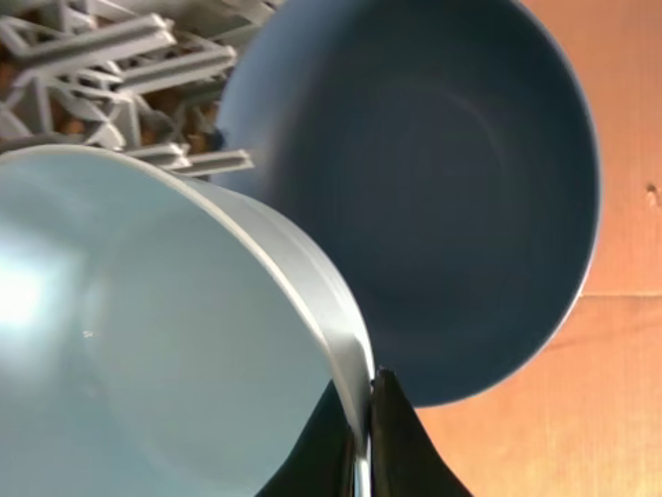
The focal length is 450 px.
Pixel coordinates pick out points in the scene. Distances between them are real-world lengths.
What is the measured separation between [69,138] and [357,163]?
0.498 feet

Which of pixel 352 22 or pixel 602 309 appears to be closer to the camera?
pixel 352 22

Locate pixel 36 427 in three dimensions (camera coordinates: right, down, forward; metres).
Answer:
(-0.084, 0.051, 0.131)

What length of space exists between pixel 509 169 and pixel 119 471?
0.633 feet

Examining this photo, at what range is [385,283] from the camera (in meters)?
0.256

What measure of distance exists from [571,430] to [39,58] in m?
0.628

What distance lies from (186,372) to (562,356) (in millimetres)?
520

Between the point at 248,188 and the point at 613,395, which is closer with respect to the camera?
the point at 248,188

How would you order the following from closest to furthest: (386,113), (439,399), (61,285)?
(61,285), (439,399), (386,113)

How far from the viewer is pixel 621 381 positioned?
1.667 feet

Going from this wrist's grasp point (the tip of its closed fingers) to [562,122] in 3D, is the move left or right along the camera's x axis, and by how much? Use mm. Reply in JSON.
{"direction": "right", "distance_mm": 85}

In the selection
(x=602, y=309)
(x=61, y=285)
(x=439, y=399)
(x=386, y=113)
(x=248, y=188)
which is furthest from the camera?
(x=602, y=309)

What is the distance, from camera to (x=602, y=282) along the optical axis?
49.8 cm

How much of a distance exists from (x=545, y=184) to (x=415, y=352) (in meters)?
0.104

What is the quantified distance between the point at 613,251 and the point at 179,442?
507 millimetres

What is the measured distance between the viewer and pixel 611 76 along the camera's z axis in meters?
0.456

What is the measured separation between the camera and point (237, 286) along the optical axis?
0.395ft

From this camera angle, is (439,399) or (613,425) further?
(613,425)

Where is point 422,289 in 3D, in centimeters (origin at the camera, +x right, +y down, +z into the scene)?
(5.1, 2.2, 24.5)

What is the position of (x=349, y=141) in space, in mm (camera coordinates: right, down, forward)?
(11, -61, 256)

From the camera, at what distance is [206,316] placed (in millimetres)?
126

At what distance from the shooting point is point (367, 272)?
0.260 m

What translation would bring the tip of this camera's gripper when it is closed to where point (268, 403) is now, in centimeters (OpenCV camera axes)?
(-2.2, 1.0, 3.3)

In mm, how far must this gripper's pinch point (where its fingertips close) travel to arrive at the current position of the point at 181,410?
66

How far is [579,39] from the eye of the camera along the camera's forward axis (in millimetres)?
460

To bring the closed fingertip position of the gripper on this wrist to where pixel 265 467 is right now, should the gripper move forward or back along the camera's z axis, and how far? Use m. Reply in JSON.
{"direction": "forward", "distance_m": 0.039}

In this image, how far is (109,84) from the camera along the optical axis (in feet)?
0.847
